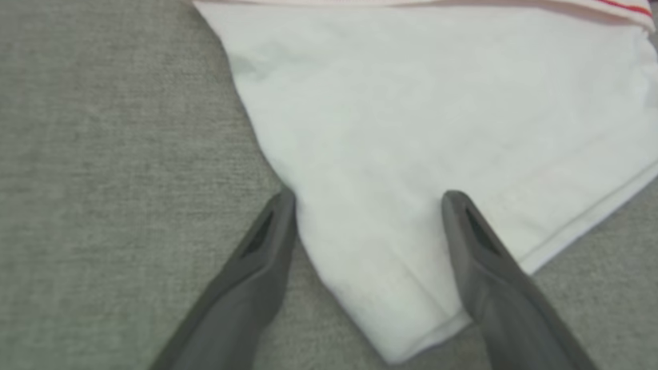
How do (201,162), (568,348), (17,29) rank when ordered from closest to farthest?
1. (568,348)
2. (201,162)
3. (17,29)

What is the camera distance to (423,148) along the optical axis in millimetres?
112

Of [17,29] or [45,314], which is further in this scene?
[17,29]

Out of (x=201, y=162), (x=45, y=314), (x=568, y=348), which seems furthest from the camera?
(x=201, y=162)

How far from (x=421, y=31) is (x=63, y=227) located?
117 millimetres

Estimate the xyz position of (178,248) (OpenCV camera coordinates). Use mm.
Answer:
(-35, 15, 97)

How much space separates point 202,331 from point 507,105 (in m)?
0.106

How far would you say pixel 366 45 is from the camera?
129mm

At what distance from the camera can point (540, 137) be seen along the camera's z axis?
0.115 m

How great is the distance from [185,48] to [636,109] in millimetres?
148

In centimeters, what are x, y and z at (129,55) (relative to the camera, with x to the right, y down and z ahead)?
(-5.8, -3.8, 12.6)

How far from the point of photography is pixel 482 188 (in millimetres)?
108

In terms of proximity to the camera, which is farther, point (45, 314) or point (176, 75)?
point (176, 75)

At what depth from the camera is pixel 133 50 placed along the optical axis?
0.127 m

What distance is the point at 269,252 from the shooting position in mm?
84

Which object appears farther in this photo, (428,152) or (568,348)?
(428,152)

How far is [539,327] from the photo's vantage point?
64 mm

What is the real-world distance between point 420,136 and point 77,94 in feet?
0.313

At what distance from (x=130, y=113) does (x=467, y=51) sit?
10.4 cm

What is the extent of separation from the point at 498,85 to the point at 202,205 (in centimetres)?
9.6

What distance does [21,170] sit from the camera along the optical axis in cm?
10.5

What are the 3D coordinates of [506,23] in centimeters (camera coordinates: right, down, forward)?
(6.3, -5.8, 13.5)

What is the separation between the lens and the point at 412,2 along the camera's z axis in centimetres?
13.7
